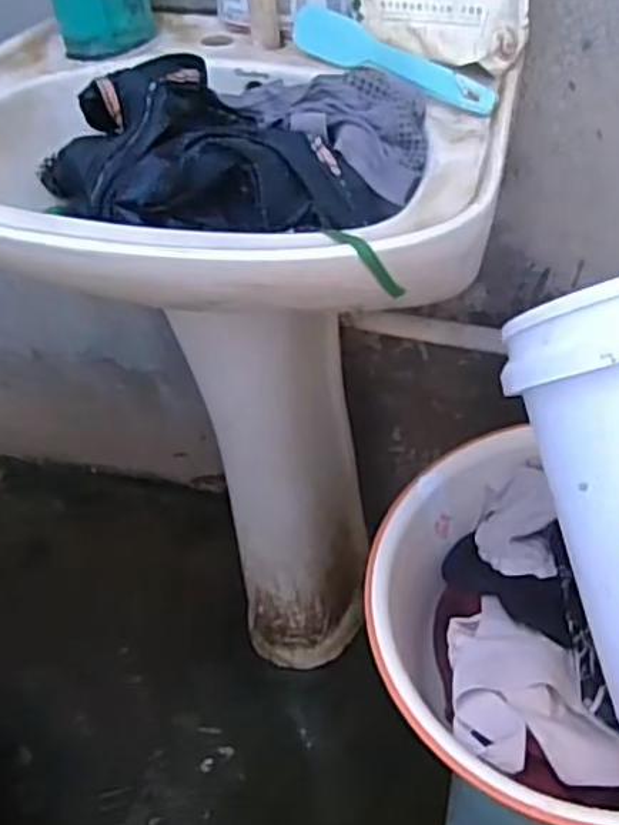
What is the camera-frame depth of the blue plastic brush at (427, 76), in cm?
65.9
